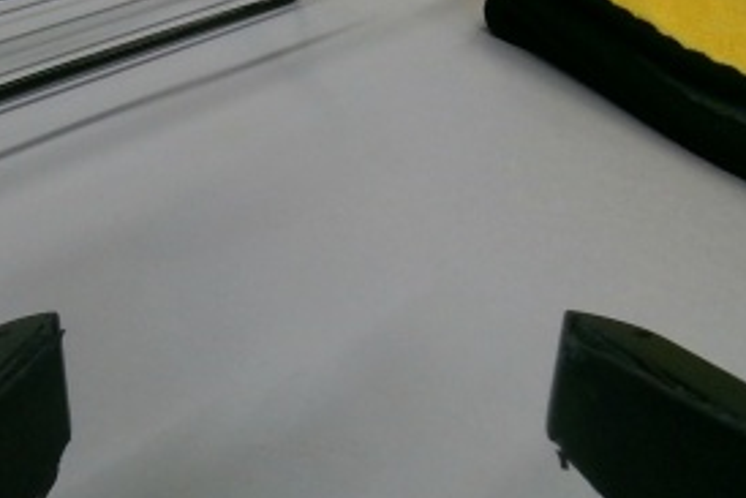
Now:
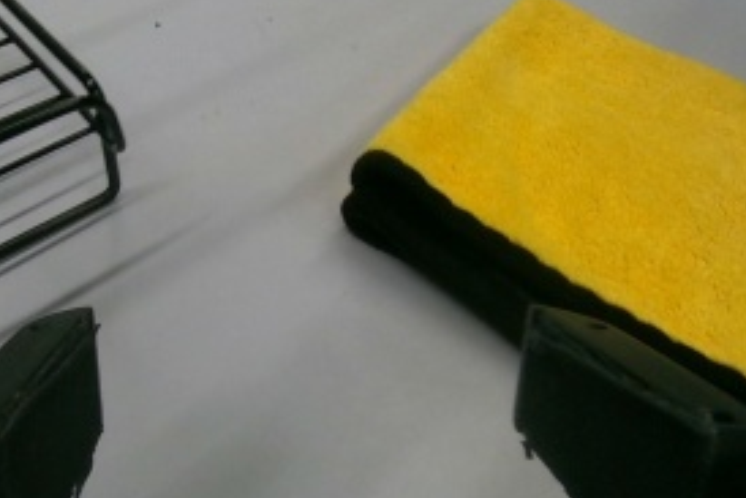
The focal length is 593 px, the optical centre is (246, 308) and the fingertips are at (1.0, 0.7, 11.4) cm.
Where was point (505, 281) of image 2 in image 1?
[626, 49]
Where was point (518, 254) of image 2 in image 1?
[644, 27]
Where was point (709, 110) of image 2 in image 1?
out of view
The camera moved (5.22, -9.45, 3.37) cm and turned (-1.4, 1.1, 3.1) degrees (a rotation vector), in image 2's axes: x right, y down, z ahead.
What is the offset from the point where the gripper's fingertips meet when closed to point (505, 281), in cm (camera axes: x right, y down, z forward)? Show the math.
In image 1: (626, 49)
Lens distortion: small
With the camera's turn undone = (626, 49) rotated by (1.4, -1.1, -3.1) degrees = (599, 15)
Shift in y = 15 - 281 = -266 px
Pixels from centre = 15 - 308 = -293 px
Depth = (focal length × move down - pixels from centre × move ahead) / shift = (593 × (-9.45) - (-293) × 3.37) / (-266) = (-5603.85 - (-987.41)) / (-266) = -4616.44 / (-266) = 17.4 cm
Right of the camera = (x - centre x) × depth / focal length = (505 - 246) × 17.4 / 593 = 7.6 cm
Down from the camera = (y - centre y) × depth / focal length = (281 - 308) × 17.4 / 593 = -0.8 cm
From the fingertips = (right, down, depth) - fingertips = (7.6, -0.8, 17.4) - (1.0, 0.7, 11.4) = (6.6, -1.5, 6.0) cm
If I closed now, would that point be between the fingertips? no
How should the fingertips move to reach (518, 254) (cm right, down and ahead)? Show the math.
In image 1: (644, 27)
Lens distortion: small
With the camera's turn undone = (644, 27) rotated by (1.4, -1.1, -3.1) degrees = (616, -8)
Shift in y = -8 - 254 = -262 px
Pixels from centre = -8 - 308 = -316 px
Depth = (focal length × move down - pixels from centre × move ahead) / shift = (593 × (-9.45) - (-316) × 3.37) / (-262) = (-5603.85 - (-1064.92)) / (-262) = -4538.93 / (-262) = 17.3 cm
Right of the camera = (x - centre x) × depth / focal length = (518 - 246) × 17.3 / 593 = 7.9 cm
Down from the camera = (y - centre y) × depth / focal length = (254 - 308) × 17.3 / 593 = -1.6 cm
From the fingertips = (right, down, depth) - fingertips = (7.9, -1.6, 17.3) - (1.0, 0.7, 11.4) = (6.9, -2.3, 5.9) cm
If I closed now, would that point be between the fingertips? no
